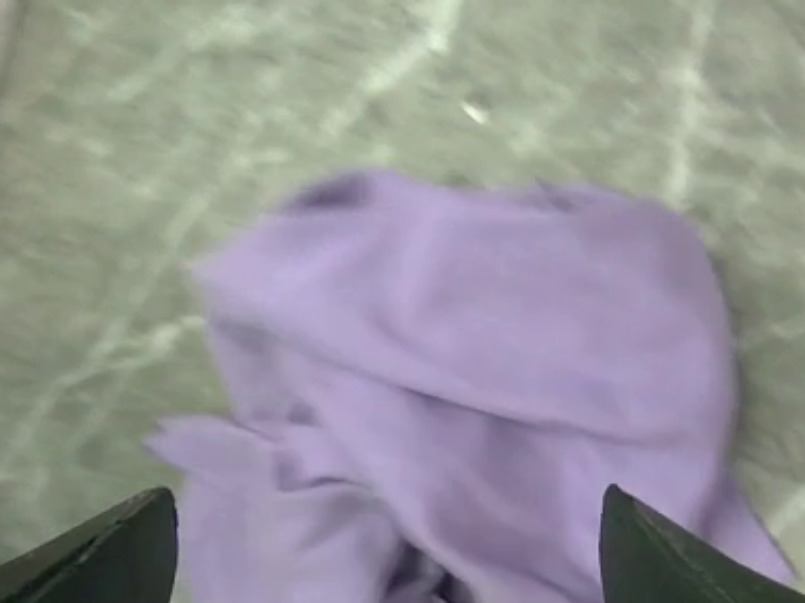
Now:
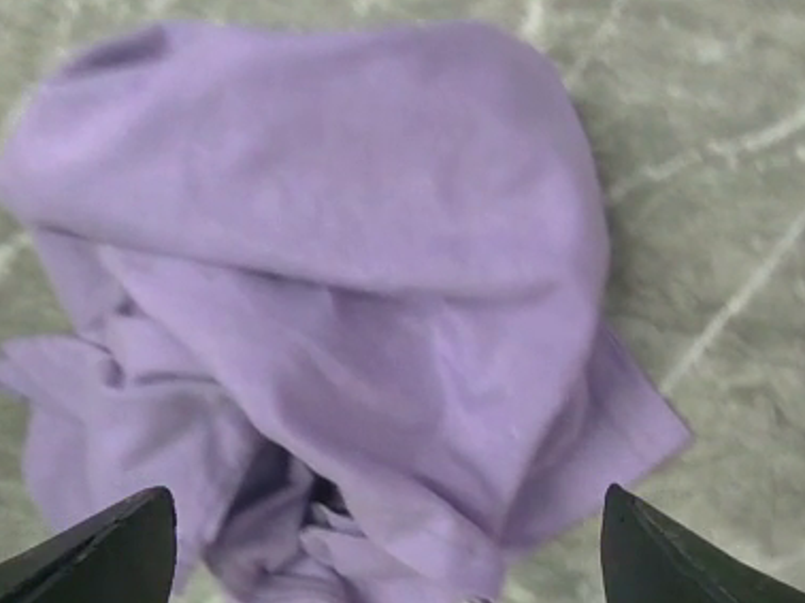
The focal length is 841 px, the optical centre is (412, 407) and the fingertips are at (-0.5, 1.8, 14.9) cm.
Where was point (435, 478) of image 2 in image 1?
[561, 585]
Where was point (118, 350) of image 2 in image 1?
[292, 453]
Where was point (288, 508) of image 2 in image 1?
[415, 600]
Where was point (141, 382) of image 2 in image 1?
[311, 483]
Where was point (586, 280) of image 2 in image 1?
[711, 427]
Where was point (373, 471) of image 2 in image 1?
[507, 575]
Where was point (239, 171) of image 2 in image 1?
[422, 310]
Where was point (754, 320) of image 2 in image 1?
out of view
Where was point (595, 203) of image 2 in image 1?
[729, 366]
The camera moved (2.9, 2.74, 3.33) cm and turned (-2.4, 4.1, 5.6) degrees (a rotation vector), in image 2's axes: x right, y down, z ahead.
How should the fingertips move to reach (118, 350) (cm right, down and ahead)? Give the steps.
Same point in image 1: (292, 453)
Lens distortion: small
Without the rotation = (292, 453) rotated by (2.4, -4.1, -5.6) degrees = (234, 433)
Parallax in x = 234 - 118 = 116 px
Pixels from centre = 234 - 412 = -178 px
Depth = (focal length * move right - pixels from centre * move ahead) / parallax = (841 * 2.9 - (-178) * 3.33) / 116 = (2438.9 - (-592.74)) / 116 = 3031.64 / 116 = 26.1 cm
Right of the camera = (x - centre x) * depth / focal length = (118 - 412) * 26.1 / 841 = -9.1 cm
Down from the camera = (y - centre y) * depth / focal length = (350 - 407) * 26.1 / 841 = -1.8 cm
From the fingertips = (right, down, depth) - fingertips = (-9.1, -1.8, 26.1) - (-0.5, 1.8, 14.9) = (-8.6, -3.6, 11.2) cm
Between the fingers? no
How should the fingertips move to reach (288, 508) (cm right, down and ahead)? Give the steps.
Same point in image 1: (415, 600)
Lens distortion: small
Without the rotation = (415, 600) rotated by (2.4, -4.1, -5.6) degrees = (372, 565)
Parallax in x = 372 - 288 = 84 px
Pixels from centre = 372 - 412 = -40 px
Depth = (focal length * move right - pixels from centre * move ahead) / parallax = (841 * 2.9 - (-40) * 3.33) / 84 = (2438.9 - (-133.2)) / 84 = 2572.1 / 84 = 30.6 cm
Right of the camera = (x - centre x) * depth / focal length = (288 - 412) * 30.6 / 841 = -4.5 cm
Down from the camera = (y - centre y) * depth / focal length = (508 - 407) * 30.6 / 841 = 3.7 cm
From the fingertips = (right, down, depth) - fingertips = (-4.5, 3.7, 30.6) - (-0.5, 1.8, 14.9) = (-4.0, 1.9, 15.7) cm
Between the fingers? no
